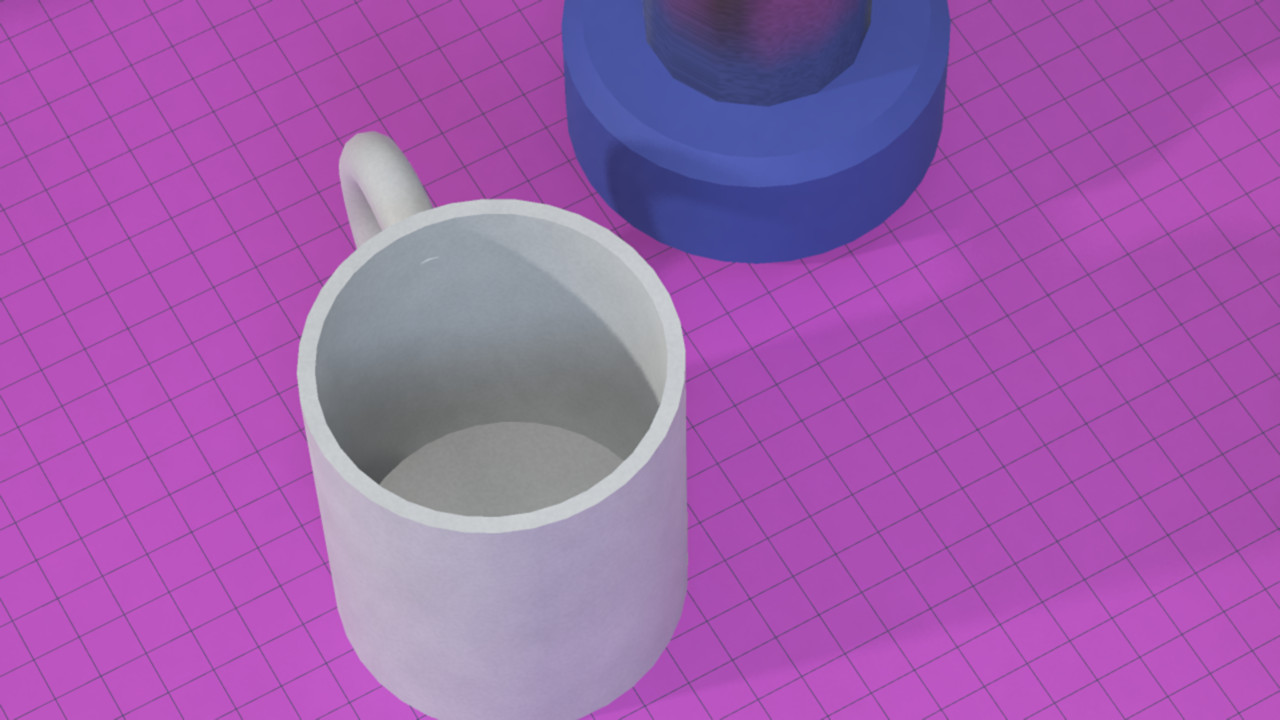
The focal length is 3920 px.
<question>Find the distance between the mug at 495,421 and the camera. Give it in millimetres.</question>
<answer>740 millimeters</answer>
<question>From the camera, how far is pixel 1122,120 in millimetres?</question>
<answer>778 millimeters</answer>
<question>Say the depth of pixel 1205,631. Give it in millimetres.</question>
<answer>720 millimeters</answer>
